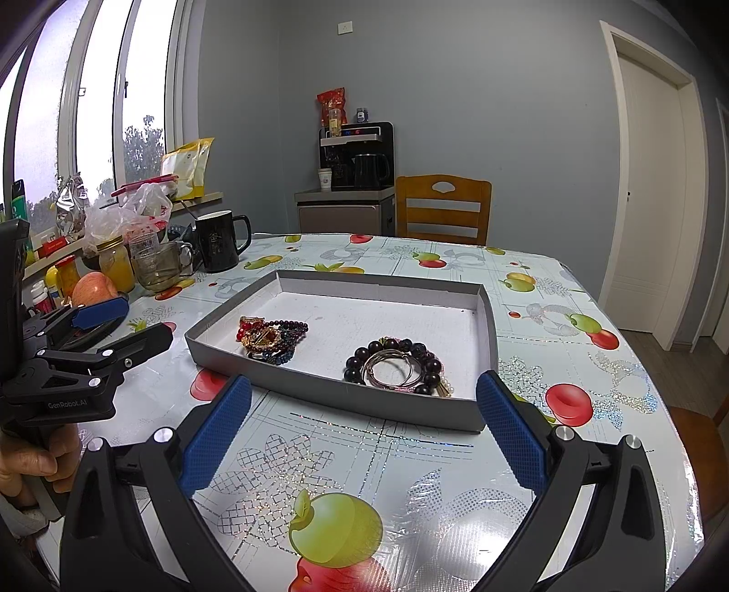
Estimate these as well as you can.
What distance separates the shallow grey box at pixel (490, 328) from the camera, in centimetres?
24.9
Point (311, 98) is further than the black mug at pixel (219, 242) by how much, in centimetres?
78.8
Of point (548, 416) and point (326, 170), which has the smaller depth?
point (548, 416)
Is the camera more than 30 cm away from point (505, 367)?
no
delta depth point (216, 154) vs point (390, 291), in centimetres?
69.1
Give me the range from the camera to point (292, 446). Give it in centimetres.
18.0
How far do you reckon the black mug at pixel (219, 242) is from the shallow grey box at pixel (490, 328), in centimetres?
49.6
